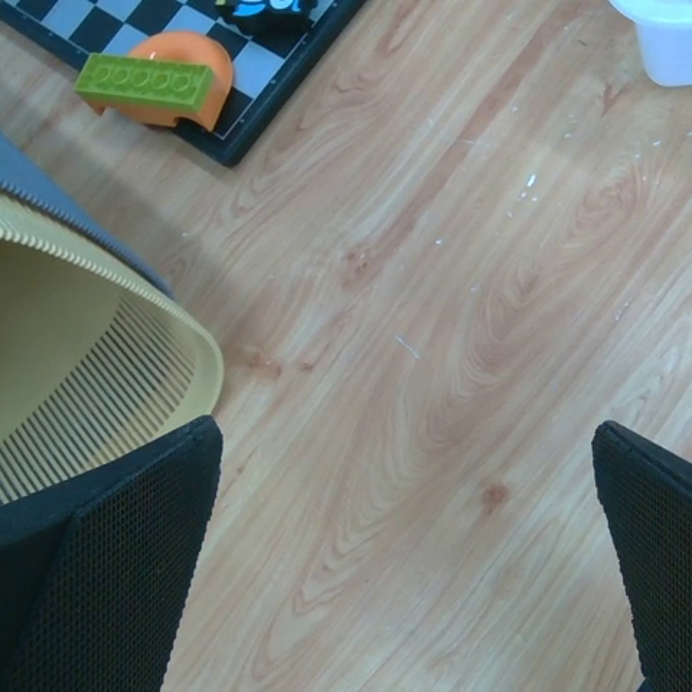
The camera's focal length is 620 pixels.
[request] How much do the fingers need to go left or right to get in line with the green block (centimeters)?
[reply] 20 to the left
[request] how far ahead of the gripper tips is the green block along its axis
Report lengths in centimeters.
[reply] 33
